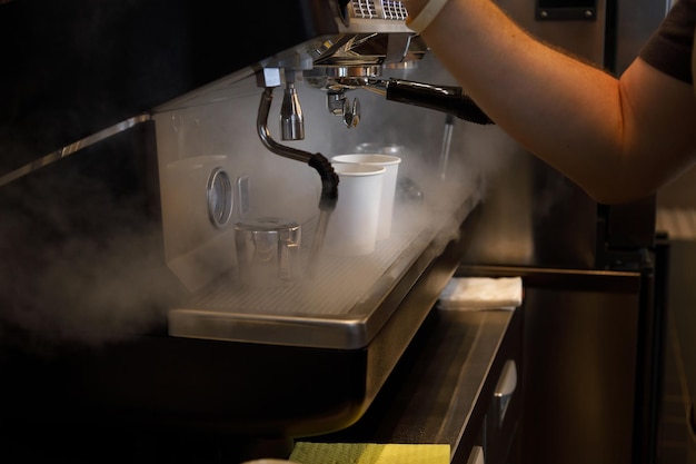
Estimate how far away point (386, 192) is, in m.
2.250
